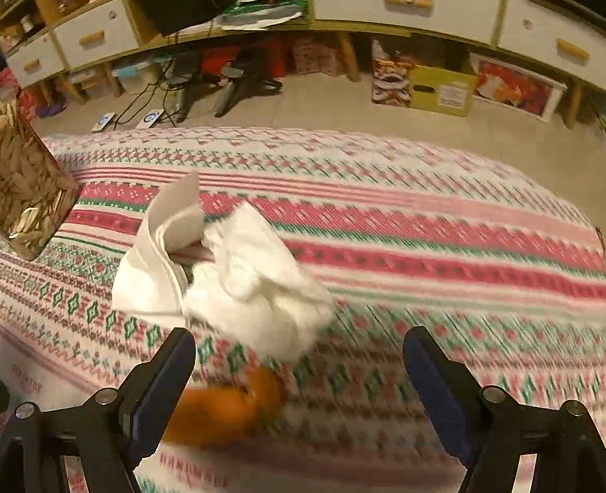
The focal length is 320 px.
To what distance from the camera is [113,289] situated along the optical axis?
0.159 metres

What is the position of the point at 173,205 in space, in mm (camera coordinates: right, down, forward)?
(-66, -21, 151)

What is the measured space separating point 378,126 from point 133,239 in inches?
25.89

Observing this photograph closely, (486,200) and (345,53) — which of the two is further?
(345,53)

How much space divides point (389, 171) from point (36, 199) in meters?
0.267

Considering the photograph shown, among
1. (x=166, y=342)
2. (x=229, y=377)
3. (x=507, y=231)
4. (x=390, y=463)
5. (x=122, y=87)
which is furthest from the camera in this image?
(x=122, y=87)

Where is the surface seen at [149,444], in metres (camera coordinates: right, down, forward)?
(-0.039, 0.051, 0.062)

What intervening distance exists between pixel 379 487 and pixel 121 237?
215mm

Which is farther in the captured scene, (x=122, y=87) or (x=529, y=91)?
(x=122, y=87)

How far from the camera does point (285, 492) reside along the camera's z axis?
0.373 feet

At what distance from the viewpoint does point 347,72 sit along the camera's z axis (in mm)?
815

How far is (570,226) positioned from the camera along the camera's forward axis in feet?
0.577

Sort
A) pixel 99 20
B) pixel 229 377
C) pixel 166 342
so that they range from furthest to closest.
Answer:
pixel 99 20 > pixel 229 377 > pixel 166 342

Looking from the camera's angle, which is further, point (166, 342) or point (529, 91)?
point (529, 91)

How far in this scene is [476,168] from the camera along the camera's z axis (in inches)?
8.01

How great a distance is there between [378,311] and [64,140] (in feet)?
1.199

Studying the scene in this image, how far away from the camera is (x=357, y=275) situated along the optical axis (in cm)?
16.8

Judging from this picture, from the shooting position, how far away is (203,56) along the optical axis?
0.769 metres

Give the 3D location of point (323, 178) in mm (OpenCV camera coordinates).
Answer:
(14, -45, 205)

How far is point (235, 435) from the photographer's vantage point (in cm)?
11.1

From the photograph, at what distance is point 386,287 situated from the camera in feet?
0.536

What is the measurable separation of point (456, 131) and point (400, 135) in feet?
0.531

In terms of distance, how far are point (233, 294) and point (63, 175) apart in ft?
0.651
